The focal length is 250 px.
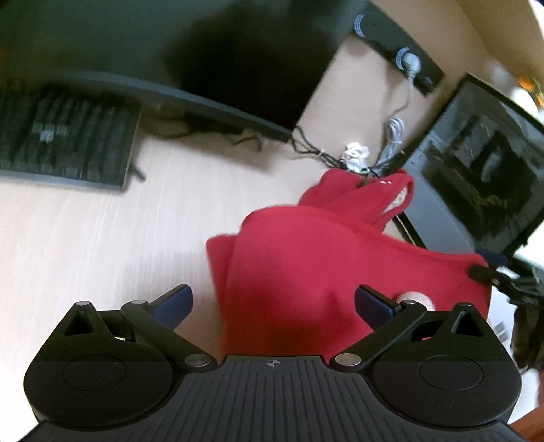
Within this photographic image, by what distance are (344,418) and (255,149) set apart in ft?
1.552

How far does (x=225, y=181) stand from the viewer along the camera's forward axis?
1.171ft

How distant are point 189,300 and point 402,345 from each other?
0.101m

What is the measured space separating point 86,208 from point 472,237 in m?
0.618

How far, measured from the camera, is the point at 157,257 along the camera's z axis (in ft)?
0.730

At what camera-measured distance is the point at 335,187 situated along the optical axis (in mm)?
393

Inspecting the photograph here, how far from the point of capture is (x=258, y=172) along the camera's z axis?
417mm

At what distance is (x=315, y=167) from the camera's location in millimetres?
549

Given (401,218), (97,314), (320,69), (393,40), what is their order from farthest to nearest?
(401,218) → (393,40) → (320,69) → (97,314)

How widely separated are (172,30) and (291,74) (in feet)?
0.488

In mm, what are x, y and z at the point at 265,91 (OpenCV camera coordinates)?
(-7, -160, 274)

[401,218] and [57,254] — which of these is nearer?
[57,254]

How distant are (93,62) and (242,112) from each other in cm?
19.6

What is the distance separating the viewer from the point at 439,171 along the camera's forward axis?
1.617 ft

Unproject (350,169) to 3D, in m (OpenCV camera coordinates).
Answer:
(0.192, -0.136, 0.589)

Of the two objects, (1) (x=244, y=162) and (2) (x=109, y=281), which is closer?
(2) (x=109, y=281)

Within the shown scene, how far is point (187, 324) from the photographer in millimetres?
194

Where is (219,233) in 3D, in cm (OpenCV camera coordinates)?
(-5.9, 0.9, 28.4)

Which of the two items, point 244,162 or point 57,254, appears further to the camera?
point 244,162

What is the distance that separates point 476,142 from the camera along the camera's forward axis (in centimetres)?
39.8

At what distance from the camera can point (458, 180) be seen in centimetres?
44.5

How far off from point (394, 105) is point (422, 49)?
0.169 m

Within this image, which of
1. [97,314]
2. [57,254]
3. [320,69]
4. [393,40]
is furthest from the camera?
[393,40]
